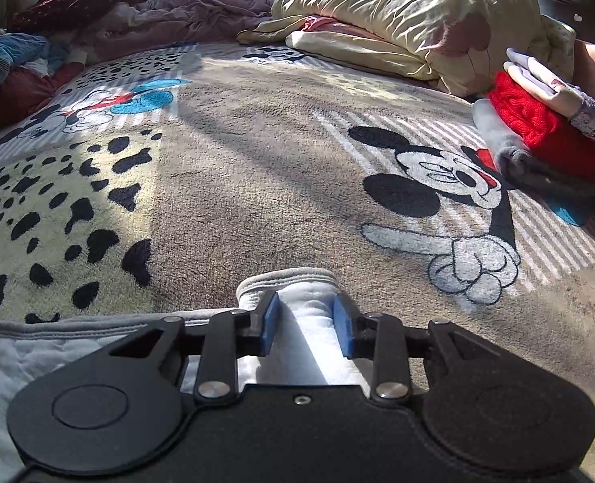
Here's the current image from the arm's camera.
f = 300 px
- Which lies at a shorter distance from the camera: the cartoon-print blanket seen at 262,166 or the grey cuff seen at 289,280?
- The grey cuff, by the look of it.
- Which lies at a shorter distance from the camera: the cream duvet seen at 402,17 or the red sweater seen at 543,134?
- The red sweater, by the look of it.
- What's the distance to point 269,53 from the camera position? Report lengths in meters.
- Depth: 0.641m.
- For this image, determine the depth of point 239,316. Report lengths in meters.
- Close to 0.101m.
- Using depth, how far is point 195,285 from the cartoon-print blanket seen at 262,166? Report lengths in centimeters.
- ~12.7cm
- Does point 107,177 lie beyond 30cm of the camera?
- nope
